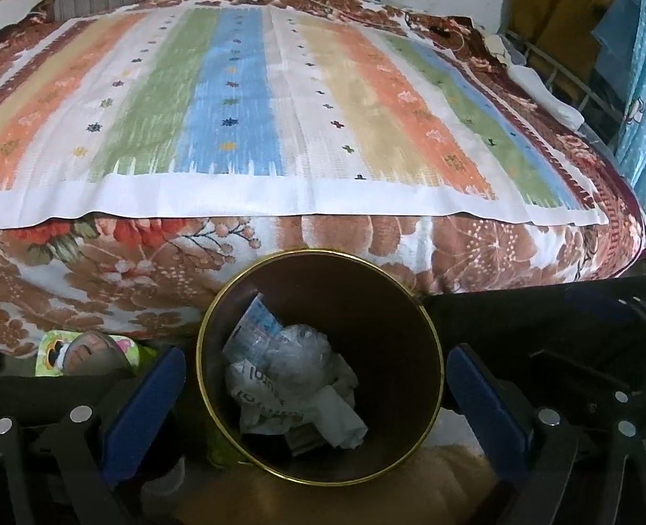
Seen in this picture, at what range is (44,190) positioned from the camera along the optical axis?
0.814 feet

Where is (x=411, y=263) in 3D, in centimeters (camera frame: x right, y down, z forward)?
(11.2, 0.1, 40.1)

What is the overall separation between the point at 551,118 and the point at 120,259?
1215mm

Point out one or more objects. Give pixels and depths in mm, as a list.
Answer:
- striped cover [257, 111]: 403 mm
- small toy [88, 347]: 417 mm
- brown floral blanket [98, 269]: 307 mm
- tan cloth [337, 517]: 230 mm

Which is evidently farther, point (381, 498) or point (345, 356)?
point (345, 356)

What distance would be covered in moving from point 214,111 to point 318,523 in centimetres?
48.8

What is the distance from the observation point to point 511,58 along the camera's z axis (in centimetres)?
103.0

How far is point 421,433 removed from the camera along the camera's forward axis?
0.880 feet

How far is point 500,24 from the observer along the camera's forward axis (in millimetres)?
1091

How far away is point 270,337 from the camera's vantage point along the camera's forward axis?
422 mm

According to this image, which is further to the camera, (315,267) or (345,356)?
(345,356)

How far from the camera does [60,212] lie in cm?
24.5

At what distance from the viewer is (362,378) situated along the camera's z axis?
47.1 cm

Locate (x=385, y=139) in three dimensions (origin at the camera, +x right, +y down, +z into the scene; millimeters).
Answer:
(89, -174, 431)

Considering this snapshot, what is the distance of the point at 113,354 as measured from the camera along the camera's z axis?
0.44 m

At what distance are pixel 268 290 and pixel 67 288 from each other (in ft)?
0.90

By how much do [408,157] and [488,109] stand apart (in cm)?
47.6

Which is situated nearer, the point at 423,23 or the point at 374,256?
the point at 374,256
